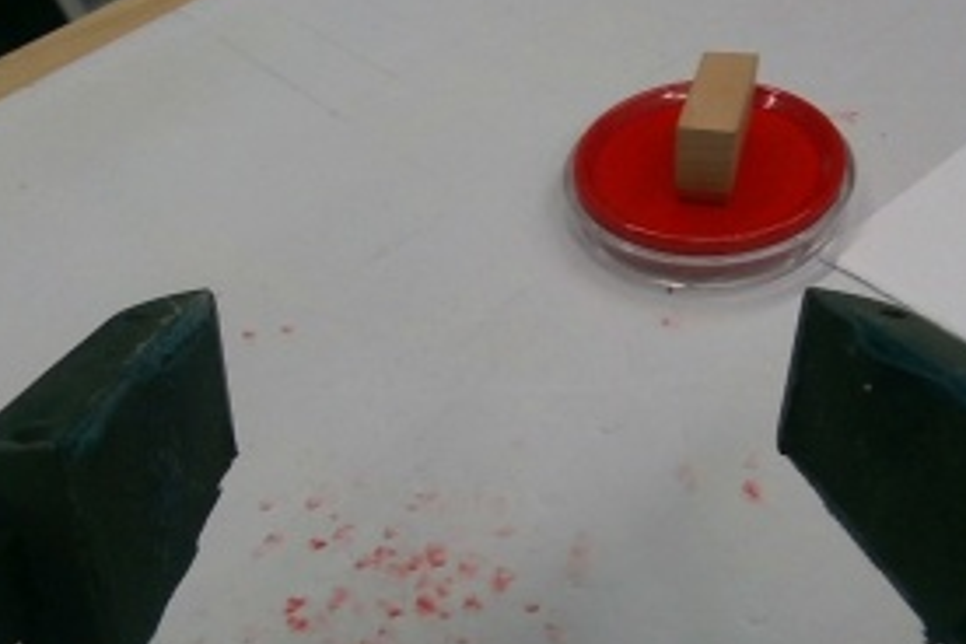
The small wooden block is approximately 1.6 cm in width.
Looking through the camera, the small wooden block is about 19.6 cm away.
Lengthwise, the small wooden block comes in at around 4.1 cm.
